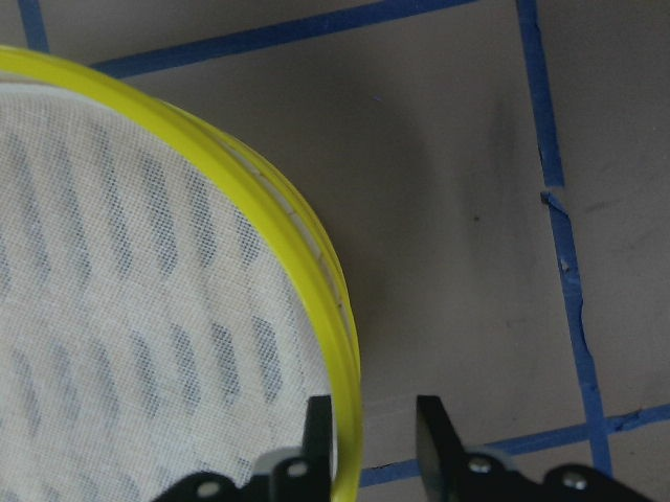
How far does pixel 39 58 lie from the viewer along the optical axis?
129 millimetres

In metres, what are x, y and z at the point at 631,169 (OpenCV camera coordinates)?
(0.151, -0.042, 0.249)

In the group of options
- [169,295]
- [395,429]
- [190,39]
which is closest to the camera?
[169,295]

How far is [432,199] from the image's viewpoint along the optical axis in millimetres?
250

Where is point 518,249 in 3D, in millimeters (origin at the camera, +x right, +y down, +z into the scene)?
(94, -1, 253)

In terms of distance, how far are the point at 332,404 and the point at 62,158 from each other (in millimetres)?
118

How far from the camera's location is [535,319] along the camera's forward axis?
0.845 ft

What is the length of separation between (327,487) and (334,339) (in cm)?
4.0

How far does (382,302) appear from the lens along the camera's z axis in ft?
0.840

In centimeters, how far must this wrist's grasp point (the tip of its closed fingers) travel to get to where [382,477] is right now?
12.6

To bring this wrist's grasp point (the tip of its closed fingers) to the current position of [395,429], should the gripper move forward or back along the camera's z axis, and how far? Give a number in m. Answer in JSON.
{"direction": "forward", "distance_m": 0.104}

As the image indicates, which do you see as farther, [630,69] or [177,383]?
[630,69]

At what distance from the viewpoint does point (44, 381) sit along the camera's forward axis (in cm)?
16.9

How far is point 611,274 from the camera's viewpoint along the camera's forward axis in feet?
0.837

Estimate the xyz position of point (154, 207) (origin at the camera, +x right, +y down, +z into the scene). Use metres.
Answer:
(-0.061, -0.014, 0.162)

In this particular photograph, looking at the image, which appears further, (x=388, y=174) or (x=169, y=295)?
(x=388, y=174)

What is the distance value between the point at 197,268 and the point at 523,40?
0.640ft

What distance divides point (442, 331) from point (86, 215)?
0.177m

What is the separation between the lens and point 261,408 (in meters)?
0.170

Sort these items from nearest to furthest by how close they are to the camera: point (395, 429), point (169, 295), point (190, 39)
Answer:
point (169, 295) < point (190, 39) < point (395, 429)

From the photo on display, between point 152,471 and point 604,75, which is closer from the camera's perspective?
point 152,471

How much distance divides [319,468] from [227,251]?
7.8cm

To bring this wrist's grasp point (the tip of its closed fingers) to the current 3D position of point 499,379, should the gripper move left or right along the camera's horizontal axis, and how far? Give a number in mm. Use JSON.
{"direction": "right", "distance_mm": 75}

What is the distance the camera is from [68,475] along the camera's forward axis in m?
0.173

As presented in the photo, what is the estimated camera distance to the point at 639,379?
0.858ft

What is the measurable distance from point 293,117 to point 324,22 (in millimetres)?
49

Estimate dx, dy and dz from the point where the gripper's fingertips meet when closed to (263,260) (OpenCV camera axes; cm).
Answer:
(-3.7, -5.4, 0.3)
